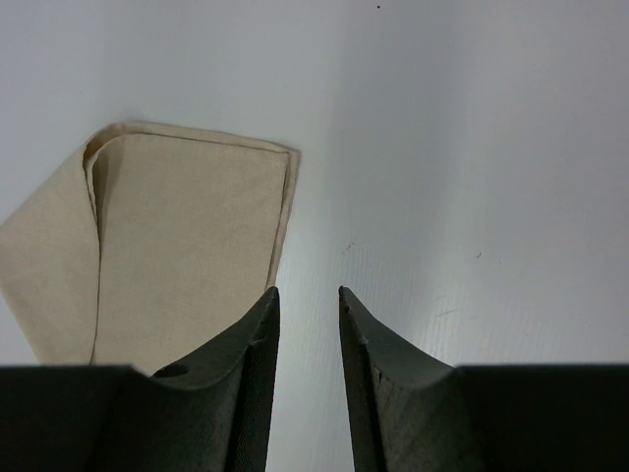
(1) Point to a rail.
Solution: I can't find the rail in this picture.
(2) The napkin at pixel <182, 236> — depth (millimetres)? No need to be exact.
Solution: About 367 mm.
